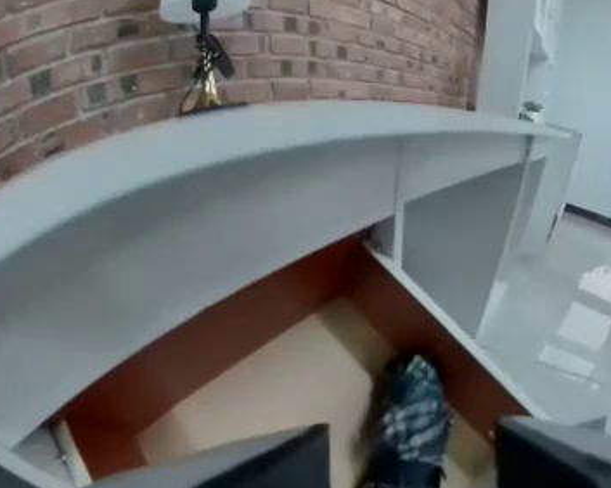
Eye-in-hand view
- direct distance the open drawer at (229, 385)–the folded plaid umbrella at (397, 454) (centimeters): 16.8
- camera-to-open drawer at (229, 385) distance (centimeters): 24.0
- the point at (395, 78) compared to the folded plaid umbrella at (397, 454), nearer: folded plaid umbrella at (397, 454)
